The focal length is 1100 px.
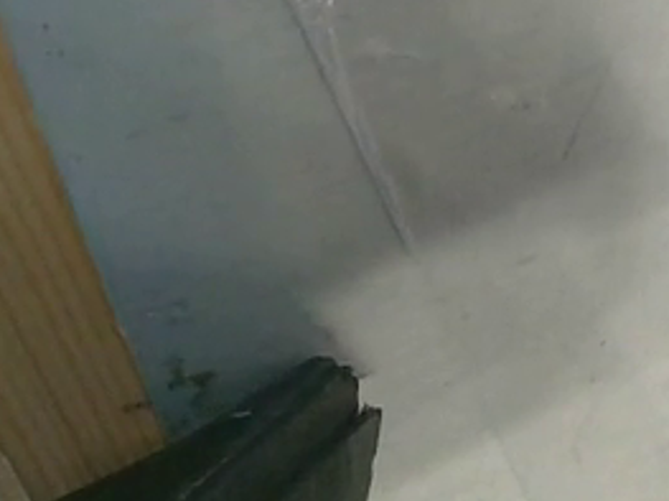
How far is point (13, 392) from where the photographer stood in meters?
0.13

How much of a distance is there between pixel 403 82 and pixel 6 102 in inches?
1.70

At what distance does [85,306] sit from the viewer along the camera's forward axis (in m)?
0.13

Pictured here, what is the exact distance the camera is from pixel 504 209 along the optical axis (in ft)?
0.49

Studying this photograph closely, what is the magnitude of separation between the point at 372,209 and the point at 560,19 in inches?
1.32

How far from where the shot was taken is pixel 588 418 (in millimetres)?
186

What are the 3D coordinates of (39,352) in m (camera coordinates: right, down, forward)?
(-0.031, 0.011, 0.129)

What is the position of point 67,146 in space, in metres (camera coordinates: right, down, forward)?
(-0.026, -0.011, 0.120)

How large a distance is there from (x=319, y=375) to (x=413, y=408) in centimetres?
3.1

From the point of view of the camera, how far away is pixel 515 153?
14.5 centimetres

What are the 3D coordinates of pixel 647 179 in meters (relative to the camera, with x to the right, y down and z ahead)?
(0.046, -0.011, 0.158)

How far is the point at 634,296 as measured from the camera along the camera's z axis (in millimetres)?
172

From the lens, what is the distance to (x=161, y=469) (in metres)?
0.11

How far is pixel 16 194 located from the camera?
0.12m

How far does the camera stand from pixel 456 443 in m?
0.17

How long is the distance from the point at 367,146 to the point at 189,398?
4.0 cm
